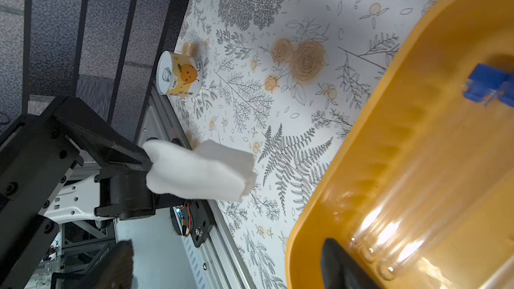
1. The small yellow-printed can at pixel (179, 79) gets reached by a sideways scan starting at the image centre if the scan goes which way, right or left?
left
2. If the robot shifts sideways to the camera's right, does it go toward or away from the yellow tray at pixel (509, 20)?
toward
